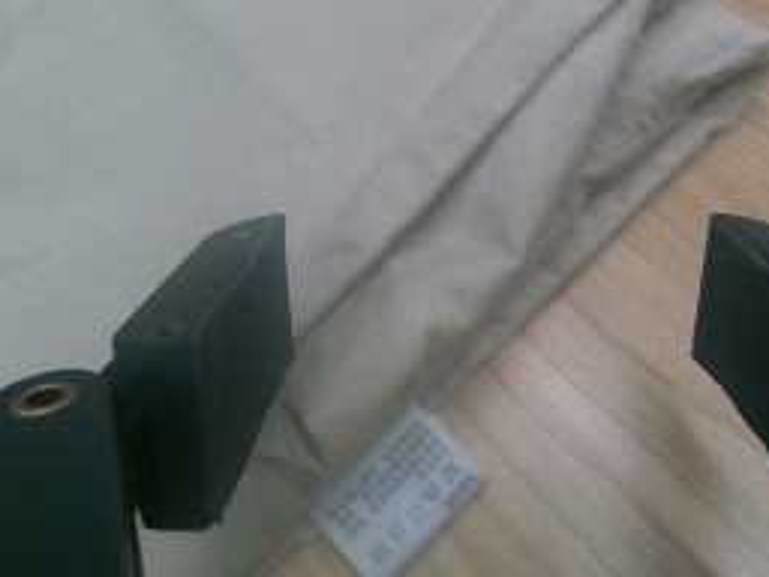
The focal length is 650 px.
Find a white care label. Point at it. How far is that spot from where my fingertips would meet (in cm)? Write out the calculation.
Where the fingertips would meet: at (491, 266), depth ~ 11.2 cm
White care label: at (401, 500), depth ~ 11.0 cm
Ahead = object depth - fingertip depth = 11.0 - 11.2 = -0.2 cm
Right of the fingertips ~ -1.5 cm
Down from the fingertips ~ 3.9 cm
Straight-line distance = sqrt(ahead**2 + right**2 + down**2) = sqrt((-0.2)**2 + (-1.5)**2 + 3.9**2) = 4.2 cm
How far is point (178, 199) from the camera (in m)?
0.13
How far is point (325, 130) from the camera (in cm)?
13.2
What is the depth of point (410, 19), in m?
0.14
